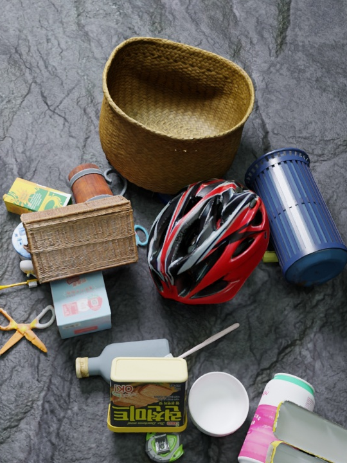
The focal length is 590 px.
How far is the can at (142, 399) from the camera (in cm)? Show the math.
Opposite edges: (109, 394), (186, 394)
Real size ≈ 12.7 cm
Size in the image = 186 - 109 = 77 px
Depth = focal length × real size / size in the image = 590 × 12.7 / 77 = 97.3 cm
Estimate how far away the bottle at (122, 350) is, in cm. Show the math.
Opposite edges: (76, 376), (166, 339)
Real size ≈ 17.0 cm
Size in the image = √((166 - 76)² + (376 - 339)²) = 97 px
Depth = focal length × real size / size in the image = 590 × 17.0 / 97 = 103.4 cm
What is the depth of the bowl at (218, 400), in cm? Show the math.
Opposite edges: (218, 371), (218, 436)
Real size ≈ 11.2 cm
Size in the image = 436 - 371 = 65 px
Depth = focal length × real size / size in the image = 590 × 11.2 / 65 = 101.7 cm
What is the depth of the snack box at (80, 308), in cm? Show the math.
Opposite edges: (74, 276), (87, 333)
Real size ≈ 10.4 cm
Size in the image = √((87 - 74)² + (333 - 276)²) = 58 px
Depth = focal length × real size / size in the image = 590 × 10.4 / 58 = 105.8 cm
